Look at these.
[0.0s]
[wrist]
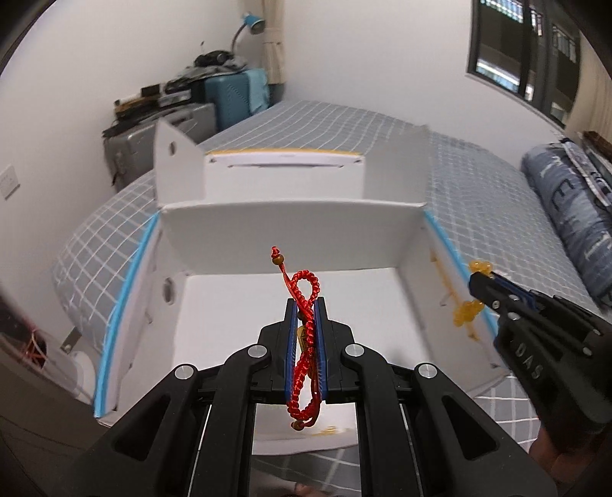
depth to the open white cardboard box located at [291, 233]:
28.5 cm.
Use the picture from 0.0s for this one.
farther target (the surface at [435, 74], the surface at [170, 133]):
The surface at [435, 74].
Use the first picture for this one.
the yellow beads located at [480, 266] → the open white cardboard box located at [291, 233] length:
21.0 cm.
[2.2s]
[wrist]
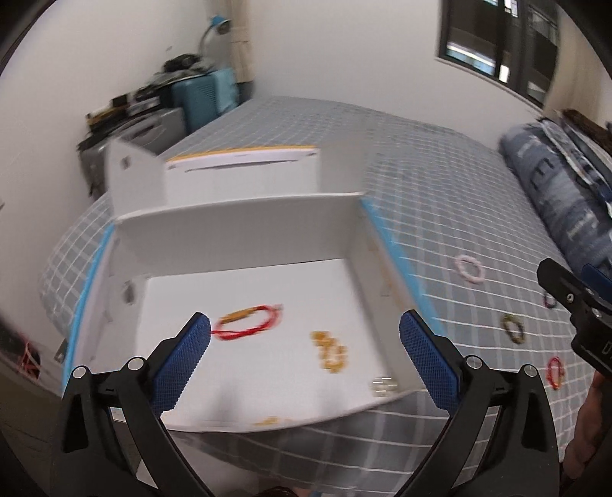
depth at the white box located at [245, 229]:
29.3 cm.
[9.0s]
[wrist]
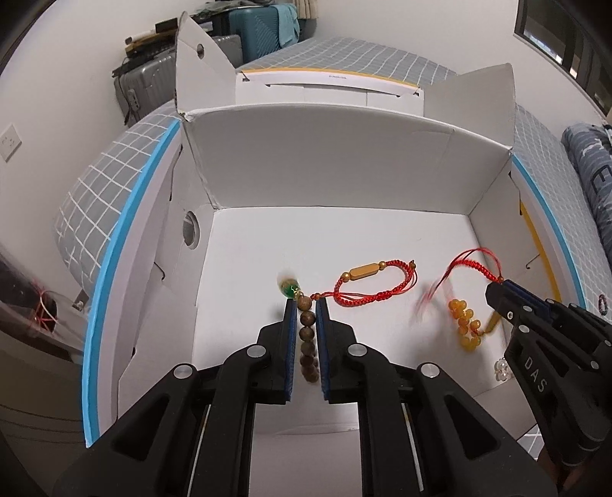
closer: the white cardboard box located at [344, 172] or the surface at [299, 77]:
The white cardboard box located at [344, 172].
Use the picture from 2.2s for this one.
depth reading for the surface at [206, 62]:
78.8 cm.
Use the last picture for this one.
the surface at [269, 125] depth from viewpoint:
16.7 cm.
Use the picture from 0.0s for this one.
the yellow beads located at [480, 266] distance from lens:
14.6 cm.
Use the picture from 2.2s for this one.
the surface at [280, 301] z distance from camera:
31.1 cm.
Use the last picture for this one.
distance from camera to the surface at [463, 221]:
25.7 cm.
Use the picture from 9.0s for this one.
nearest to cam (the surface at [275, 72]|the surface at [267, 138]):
The surface at [267, 138].
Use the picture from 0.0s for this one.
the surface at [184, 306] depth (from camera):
28.1 cm.
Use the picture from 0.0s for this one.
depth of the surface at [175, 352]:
23.5 cm.
